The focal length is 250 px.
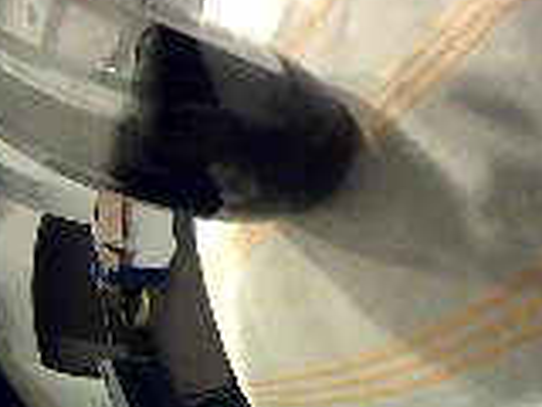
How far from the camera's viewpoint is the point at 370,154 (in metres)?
0.071

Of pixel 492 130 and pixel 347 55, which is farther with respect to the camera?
pixel 347 55

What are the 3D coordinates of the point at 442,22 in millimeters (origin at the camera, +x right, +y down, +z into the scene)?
(46, -52, 50)

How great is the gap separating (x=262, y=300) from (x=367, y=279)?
5.7 centimetres

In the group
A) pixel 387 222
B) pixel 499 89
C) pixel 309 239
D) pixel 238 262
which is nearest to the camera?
pixel 499 89

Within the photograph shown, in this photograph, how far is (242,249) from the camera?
0.428 ft

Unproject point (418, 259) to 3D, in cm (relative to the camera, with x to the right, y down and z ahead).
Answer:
(3.5, 1.6, 5.9)

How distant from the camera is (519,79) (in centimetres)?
3.4

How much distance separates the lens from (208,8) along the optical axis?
0.925 feet

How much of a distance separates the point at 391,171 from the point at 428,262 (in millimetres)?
27

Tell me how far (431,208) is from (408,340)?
0.038 m

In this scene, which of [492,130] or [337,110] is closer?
[492,130]

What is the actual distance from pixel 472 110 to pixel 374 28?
0.050m

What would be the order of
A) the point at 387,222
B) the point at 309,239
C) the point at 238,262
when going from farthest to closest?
the point at 238,262, the point at 309,239, the point at 387,222

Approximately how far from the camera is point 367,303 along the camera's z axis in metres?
0.073

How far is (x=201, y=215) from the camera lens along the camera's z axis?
6.4 centimetres

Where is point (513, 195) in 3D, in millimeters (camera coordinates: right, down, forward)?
(50, 2, 39)

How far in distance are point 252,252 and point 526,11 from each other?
5.32 inches

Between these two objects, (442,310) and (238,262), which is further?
(238,262)

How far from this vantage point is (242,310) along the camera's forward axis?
132mm

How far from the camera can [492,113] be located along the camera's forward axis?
0.041 meters

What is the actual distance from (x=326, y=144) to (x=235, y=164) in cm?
2.5

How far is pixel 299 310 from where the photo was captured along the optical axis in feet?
0.319
